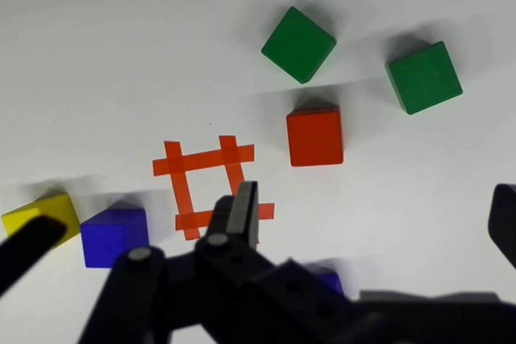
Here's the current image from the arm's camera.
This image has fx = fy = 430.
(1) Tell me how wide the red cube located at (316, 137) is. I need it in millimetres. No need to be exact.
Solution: 50
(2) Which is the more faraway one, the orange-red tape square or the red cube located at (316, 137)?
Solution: orange-red tape square
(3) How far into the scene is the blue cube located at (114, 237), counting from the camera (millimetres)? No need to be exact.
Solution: 447
